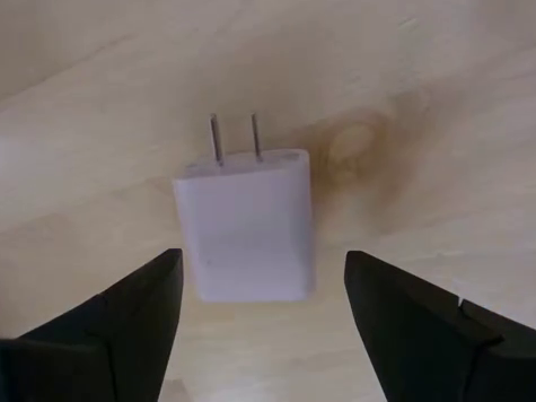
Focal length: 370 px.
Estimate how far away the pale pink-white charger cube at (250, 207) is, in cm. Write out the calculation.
Real span: about 4.0 cm
Edges: (177, 210), (311, 206)
Span in the image = sqrt((311 - 177)^2 + (210 - 206)^2) = 134 px
Distance = focal length * real span / span in the image = 370 * 4.0 / 134 = 11.0 cm
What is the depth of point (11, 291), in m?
0.159
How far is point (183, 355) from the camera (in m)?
0.159
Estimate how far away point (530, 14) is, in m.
0.104
